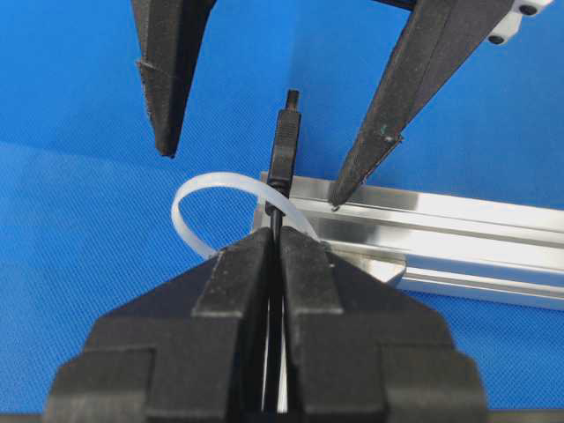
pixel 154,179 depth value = 0.24 m
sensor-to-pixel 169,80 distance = 0.14 m
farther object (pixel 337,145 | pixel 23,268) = pixel 337,145
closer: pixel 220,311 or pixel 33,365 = pixel 220,311
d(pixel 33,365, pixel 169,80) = 0.12 m
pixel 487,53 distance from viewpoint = 0.30 m
